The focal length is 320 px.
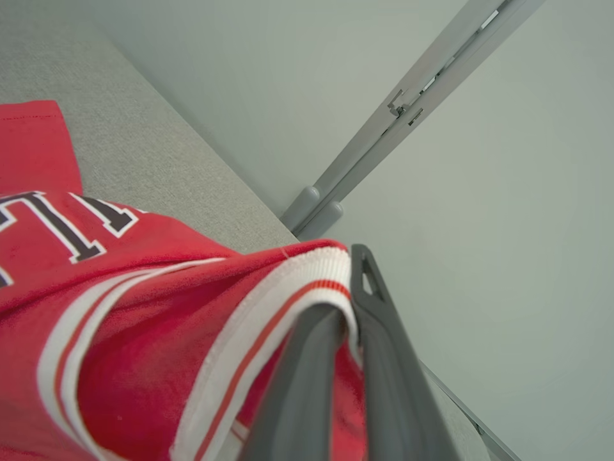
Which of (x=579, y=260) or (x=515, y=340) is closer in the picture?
(x=579, y=260)

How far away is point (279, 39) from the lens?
1.785 feet

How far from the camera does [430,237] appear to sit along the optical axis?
0.59 meters

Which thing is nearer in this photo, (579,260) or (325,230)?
(579,260)

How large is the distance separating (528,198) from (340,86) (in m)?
0.36

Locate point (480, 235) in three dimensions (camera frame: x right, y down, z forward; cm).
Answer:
(30.9, 0.9, 53.5)

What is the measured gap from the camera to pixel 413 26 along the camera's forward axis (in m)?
0.43

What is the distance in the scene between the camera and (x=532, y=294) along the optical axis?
53.4 cm

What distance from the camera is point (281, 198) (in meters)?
0.71

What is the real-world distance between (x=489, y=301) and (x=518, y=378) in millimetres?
214

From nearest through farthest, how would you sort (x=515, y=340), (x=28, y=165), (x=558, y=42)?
(x=28, y=165) → (x=558, y=42) → (x=515, y=340)

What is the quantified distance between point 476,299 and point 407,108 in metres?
0.39

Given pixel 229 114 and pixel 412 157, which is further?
pixel 229 114

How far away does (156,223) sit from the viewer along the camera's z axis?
0.849 ft

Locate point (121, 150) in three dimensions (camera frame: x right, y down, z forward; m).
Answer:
(-0.165, -0.071, 0.292)

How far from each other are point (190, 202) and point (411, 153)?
1.258ft

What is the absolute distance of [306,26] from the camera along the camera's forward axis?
512 mm

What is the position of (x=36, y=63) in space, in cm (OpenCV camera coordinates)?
(-23.9, -14.8, 28.6)

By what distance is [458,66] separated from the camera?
1.436 feet

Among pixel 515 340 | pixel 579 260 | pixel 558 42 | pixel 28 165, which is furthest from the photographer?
pixel 515 340

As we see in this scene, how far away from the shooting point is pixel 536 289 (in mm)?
526

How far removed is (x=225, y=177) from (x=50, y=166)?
0.500 feet

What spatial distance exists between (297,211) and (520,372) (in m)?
0.59
